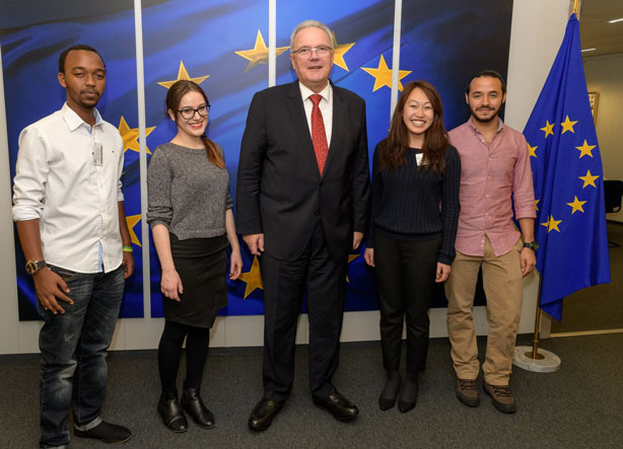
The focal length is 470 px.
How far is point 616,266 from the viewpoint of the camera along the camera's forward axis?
5777 millimetres

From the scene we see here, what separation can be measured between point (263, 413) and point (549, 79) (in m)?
2.59

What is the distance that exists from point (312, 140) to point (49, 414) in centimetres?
164

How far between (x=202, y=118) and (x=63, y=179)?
637 mm

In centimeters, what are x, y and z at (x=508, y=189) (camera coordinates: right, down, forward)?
(106, -19, 254)

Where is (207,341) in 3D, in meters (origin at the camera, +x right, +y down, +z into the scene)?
(-0.51, 0.57, 2.32)

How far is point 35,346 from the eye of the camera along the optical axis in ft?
9.86

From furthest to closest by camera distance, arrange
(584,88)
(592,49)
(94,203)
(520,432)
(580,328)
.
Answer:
(592,49) → (580,328) → (584,88) → (520,432) → (94,203)

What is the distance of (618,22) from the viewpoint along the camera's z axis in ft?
21.2

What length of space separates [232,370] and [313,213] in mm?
1310

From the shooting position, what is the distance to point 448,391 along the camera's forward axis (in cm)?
269

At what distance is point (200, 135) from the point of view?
2.17 metres

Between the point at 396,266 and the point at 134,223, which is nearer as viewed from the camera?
the point at 396,266

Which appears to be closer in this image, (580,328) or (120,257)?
(120,257)

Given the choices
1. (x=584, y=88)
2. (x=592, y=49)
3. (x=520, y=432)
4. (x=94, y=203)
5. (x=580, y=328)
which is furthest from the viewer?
(x=592, y=49)

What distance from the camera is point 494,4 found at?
3.04m

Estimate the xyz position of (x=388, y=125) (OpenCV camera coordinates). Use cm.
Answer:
(50, -65, 308)

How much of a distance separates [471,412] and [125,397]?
1865 mm

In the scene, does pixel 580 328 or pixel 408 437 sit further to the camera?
pixel 580 328

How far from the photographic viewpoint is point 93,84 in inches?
74.9

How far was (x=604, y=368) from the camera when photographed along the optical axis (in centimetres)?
301

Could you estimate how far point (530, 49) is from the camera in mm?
3189

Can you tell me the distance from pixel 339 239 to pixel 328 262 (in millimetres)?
124
